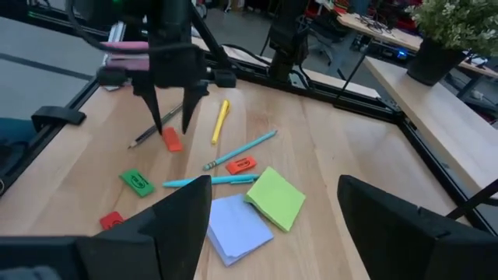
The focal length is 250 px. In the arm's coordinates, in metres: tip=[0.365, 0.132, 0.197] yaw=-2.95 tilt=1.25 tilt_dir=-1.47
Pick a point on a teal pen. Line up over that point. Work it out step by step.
Teal pen: at (247, 178)
Spot straight below the gripper: below the picture
Gap right in the picture ≈ 0.040 m
Gap up in the picture ≈ 0.187 m
Picture right, in the arm's axes = (cos(yaw), sin(yaw)) = (cos(-2.95), sin(-2.95)) = (-0.982, -0.190)
Picture up, in the arm's axes = (-sin(yaw), cos(yaw)) = (0.190, -0.982)
Move = gap right × picture right + gap up × picture up = 0.040 × (-0.982, -0.190) + 0.187 × (0.190, -0.982) = (-0.004, -0.191) m
Goal = tip + move = (0.365, 0.132) + (-0.004, -0.191) = (0.361, -0.059) m
Length of the move = √((-0.004)² + (-0.191)²) = 0.191 m
Lined up before the move (within 0.02 m)? 0.191 ≥ 0.02, so no
